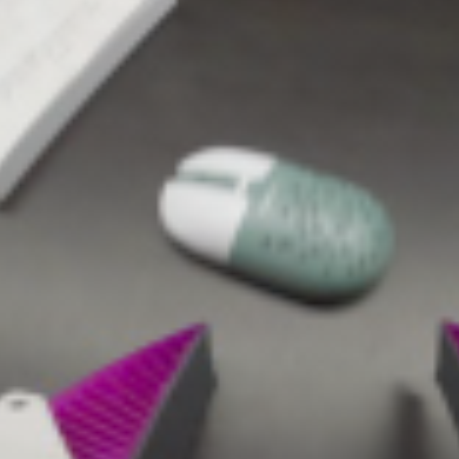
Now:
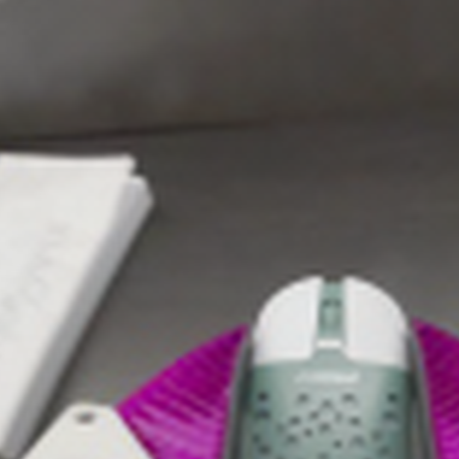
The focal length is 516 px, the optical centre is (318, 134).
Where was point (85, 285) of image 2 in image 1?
[107, 51]
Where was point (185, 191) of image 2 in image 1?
[208, 2]
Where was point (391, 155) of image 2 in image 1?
[399, 9]
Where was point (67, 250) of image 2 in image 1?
[96, 21]
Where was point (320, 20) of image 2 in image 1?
out of view
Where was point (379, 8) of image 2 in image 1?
out of view
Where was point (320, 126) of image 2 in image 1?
out of view
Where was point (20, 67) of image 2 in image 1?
out of view
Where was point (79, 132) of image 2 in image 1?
out of view
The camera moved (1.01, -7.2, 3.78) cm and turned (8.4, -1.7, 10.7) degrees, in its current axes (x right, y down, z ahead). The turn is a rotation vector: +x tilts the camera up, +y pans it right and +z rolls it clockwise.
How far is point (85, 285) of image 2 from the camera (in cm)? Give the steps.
In image 1: (107, 51)
Lens distortion: too large to triangulate
Estimated depth ≈ 27.5 cm
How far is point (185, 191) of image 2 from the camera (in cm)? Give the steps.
In image 1: (208, 2)
Lens distortion: too large to triangulate
Estimated depth ≈ 37.6 cm
